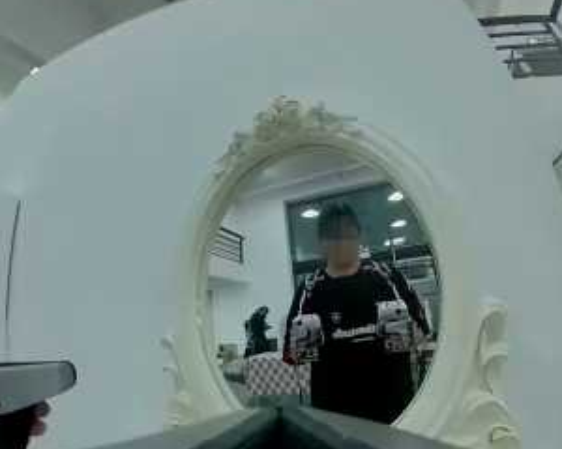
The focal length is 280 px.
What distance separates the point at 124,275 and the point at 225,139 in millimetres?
408

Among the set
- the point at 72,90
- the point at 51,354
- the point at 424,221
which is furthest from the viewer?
the point at 72,90

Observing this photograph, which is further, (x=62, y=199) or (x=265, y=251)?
(x=62, y=199)

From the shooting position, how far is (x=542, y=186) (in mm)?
375

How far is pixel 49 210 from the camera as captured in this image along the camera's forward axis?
0.939 metres

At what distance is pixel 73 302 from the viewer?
28.34 inches

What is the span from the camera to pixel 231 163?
0.569 m

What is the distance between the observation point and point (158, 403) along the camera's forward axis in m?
0.500

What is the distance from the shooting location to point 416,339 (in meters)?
0.394

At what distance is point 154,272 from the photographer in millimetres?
599

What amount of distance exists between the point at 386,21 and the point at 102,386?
1.129 meters

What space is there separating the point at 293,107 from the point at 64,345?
920 millimetres

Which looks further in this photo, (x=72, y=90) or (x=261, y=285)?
(x=72, y=90)

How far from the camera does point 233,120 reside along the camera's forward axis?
623 mm

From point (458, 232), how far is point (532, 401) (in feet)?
0.946

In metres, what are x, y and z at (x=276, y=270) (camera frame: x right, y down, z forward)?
(-0.009, 0.089, 0.544)

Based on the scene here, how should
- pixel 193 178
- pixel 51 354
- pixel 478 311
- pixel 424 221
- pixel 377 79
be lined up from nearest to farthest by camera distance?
pixel 478 311 < pixel 424 221 < pixel 377 79 < pixel 193 178 < pixel 51 354

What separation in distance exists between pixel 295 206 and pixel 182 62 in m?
0.602

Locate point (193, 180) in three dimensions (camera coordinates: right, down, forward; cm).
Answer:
(-19.3, -10.1, 62.1)

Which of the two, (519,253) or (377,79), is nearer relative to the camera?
(519,253)

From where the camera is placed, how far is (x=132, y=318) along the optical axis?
59.5 cm

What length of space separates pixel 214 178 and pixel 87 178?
23.06 inches

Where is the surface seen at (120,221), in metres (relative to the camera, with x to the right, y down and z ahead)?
(-0.424, -0.017, 0.699)
